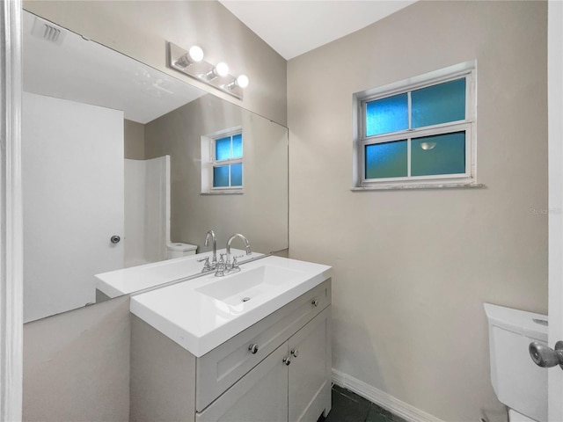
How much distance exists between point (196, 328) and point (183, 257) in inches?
22.2

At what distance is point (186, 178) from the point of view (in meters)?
1.23

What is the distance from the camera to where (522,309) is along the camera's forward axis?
111 cm

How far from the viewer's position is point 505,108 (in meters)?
1.12

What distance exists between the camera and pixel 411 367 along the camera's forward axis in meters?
1.42

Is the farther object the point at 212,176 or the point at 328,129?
the point at 328,129

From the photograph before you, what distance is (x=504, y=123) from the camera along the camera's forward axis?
3.70 ft

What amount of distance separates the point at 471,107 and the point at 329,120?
804 millimetres

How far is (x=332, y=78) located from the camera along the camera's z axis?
1643mm

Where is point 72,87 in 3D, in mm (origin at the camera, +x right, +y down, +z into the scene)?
(-763, -452, 854)

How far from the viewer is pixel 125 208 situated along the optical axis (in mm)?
994

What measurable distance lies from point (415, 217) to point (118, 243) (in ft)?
5.01

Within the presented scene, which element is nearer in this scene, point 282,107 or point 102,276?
point 102,276

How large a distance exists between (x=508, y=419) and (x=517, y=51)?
5.52ft

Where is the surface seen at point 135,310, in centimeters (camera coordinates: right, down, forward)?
(-59, 40, 94)

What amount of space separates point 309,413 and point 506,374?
930 mm

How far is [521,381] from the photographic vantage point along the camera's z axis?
39.3 inches

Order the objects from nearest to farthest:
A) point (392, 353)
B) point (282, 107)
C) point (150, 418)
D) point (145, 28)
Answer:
point (150, 418), point (145, 28), point (392, 353), point (282, 107)

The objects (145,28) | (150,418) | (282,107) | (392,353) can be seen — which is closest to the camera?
(150,418)

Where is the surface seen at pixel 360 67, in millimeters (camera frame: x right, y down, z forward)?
(516, -943, 1533)

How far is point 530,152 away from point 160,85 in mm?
1756

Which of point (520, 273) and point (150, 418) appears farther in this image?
point (520, 273)

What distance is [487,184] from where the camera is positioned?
1.17 m
